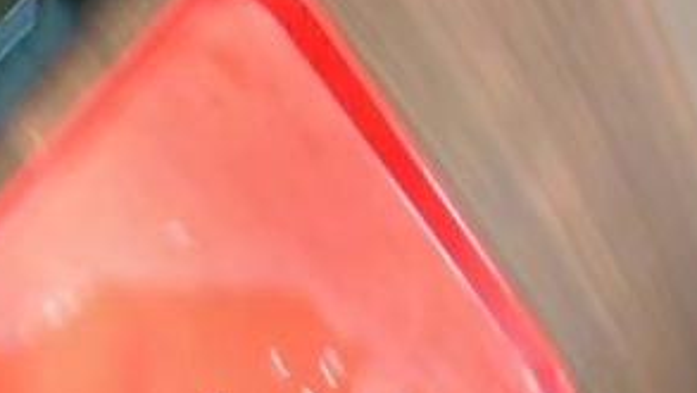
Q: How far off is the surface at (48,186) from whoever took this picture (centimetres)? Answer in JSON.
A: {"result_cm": 29.6}
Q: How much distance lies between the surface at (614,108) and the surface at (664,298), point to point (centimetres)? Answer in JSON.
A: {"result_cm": 17.5}
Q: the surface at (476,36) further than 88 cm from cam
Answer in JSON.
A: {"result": false}
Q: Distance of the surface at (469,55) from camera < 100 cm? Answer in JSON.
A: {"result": true}
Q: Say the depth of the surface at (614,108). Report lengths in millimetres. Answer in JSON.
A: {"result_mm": 574}
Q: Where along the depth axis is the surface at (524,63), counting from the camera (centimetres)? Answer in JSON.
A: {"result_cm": 49.9}
